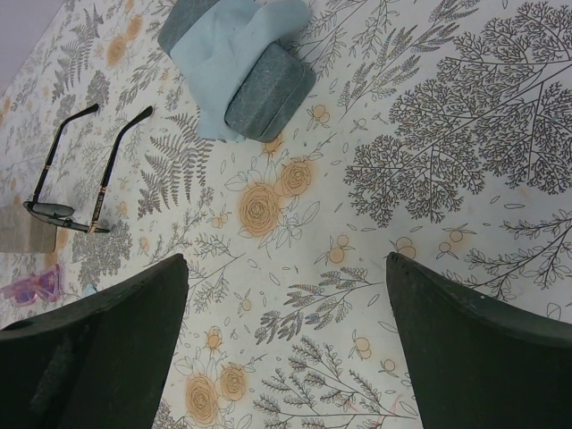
<question>Please report the distance between the lens and the spot at (146, 247). I need it in cm.</question>
<answer>36.2 centimeters.</answer>
<question>Taking depth into account, what's the distance between the spot at (339, 14) and the spot at (110, 203)? I need it in cm.</question>
<answer>31.8 centimeters.</answer>
<question>How far away does the spot at (110, 203) sit from the point where this was shot? I need it in cm.</question>
<answer>40.7 centimeters.</answer>
<question>So how far away from us is the spot at (339, 14) in this picture? I need it in cm.</question>
<answer>25.8 centimeters.</answer>
